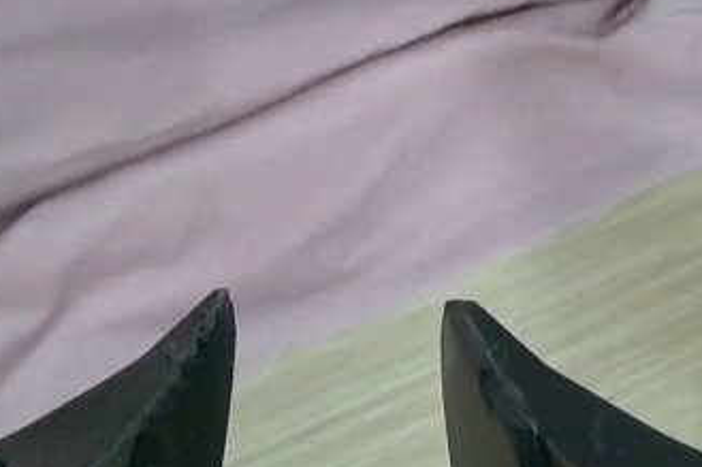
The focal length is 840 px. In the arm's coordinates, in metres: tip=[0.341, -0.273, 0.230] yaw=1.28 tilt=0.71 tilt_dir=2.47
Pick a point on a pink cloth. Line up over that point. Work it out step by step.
Pink cloth: at (306, 54)
Spot straight below the gripper: (189, 139)
Offset right in the picture: about 0.050 m
Offset up in the picture: about 0.035 m
Picture right, in the arm's axes = (cos(yaw), sin(yaw)) = (cos(1.28), sin(1.28)) = (0.287, 0.958)
Picture up, in the arm's axes = (-sin(yaw), cos(yaw)) = (-0.958, 0.287)
Move = offset right * picture right + offset up * picture up = 0.050 * (0.287, 0.958) + 0.035 * (-0.958, 0.287) = (-0.019, 0.058) m
New position = tip + move = (0.341, -0.273) + (-0.019, 0.058) = (0.322, -0.215) m
Length of the move = sqrt((-0.019)^2 + 0.058^2) = 0.061 m
Lined up before moving (within 0.02 m)? 0.061 >= 0.02, so no
